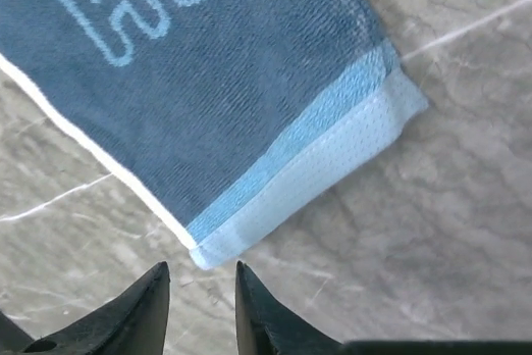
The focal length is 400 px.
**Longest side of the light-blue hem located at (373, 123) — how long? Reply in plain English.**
Judging from the image, the light-blue hem located at (373, 123) is about 4.9 in long.

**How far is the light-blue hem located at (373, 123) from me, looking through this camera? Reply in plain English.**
The z-distance from the camera to the light-blue hem located at (373, 123) is 5.6 in.

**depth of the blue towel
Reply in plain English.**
Looking through the camera, the blue towel is about 6.3 in away.

